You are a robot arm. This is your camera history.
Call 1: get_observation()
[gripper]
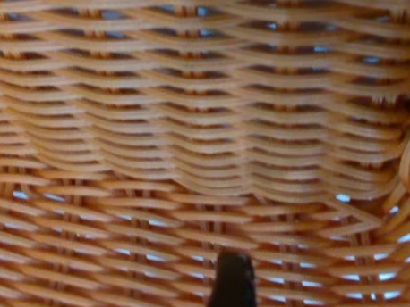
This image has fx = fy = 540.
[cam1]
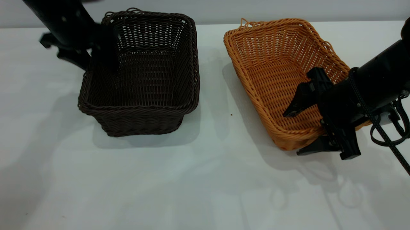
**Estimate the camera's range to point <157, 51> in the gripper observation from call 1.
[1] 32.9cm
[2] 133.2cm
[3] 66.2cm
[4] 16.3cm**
4

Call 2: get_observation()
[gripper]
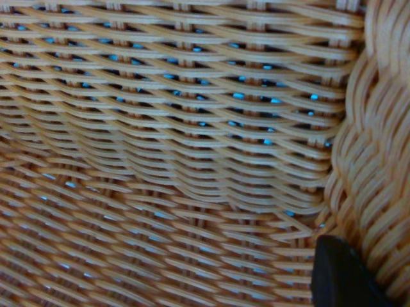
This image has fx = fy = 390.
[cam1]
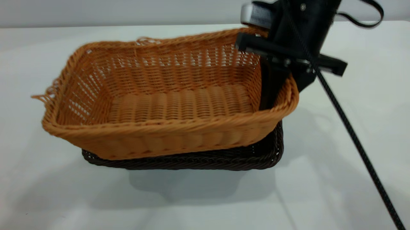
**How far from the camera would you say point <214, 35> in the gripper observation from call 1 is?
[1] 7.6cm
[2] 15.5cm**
2

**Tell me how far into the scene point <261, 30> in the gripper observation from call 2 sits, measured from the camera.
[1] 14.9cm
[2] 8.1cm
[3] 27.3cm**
1

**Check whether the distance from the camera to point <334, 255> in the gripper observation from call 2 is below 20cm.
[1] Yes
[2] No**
1

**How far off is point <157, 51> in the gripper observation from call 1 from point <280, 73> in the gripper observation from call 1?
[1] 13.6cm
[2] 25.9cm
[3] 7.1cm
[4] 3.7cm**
4

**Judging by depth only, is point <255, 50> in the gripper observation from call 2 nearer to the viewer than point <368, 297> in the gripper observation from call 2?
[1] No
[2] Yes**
1

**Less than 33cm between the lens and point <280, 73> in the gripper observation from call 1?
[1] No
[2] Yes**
2

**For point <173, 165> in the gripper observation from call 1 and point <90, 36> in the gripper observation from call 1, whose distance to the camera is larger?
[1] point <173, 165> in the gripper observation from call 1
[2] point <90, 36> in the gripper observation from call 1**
1

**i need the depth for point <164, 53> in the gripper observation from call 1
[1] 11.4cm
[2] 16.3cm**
2

